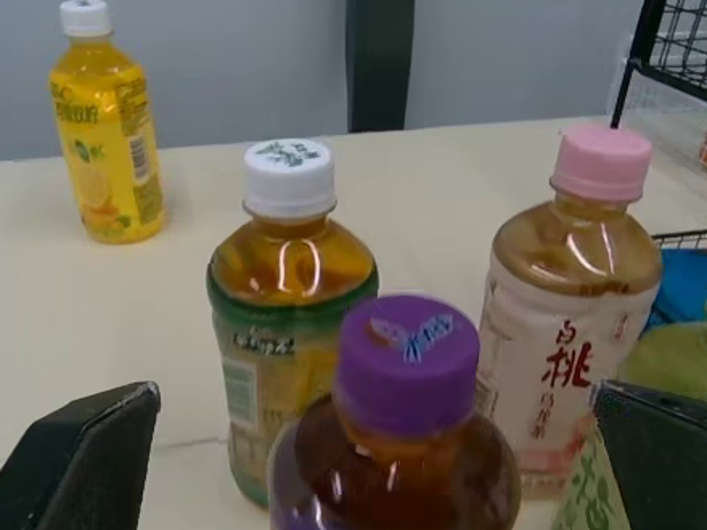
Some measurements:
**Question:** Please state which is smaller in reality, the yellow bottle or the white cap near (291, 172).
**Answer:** the white cap

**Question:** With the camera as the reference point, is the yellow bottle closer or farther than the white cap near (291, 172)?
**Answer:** farther

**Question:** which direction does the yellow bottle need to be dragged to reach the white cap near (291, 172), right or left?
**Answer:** right

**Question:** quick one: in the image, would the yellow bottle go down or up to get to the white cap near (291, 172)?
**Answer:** down

